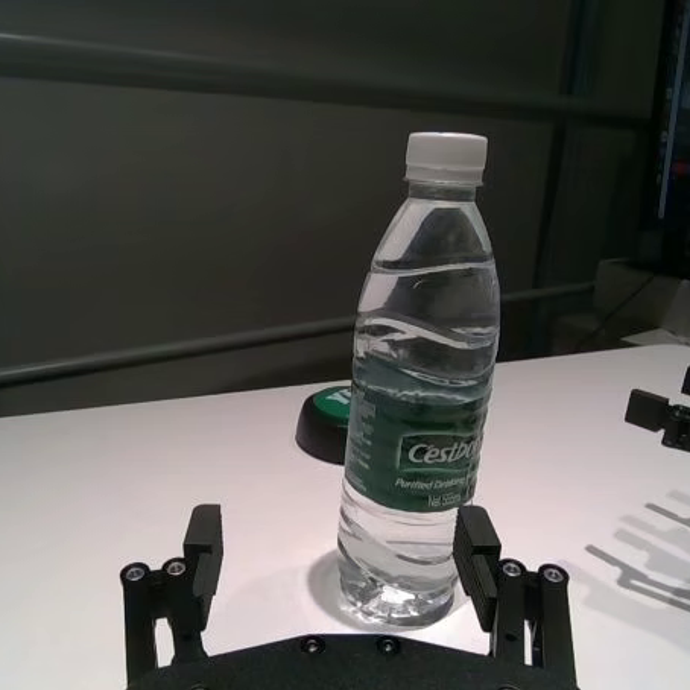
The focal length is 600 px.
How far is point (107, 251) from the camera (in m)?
0.90
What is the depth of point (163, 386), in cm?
101.8
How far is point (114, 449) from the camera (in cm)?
46.3
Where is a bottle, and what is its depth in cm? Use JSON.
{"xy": [426, 335], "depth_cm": 25.4}
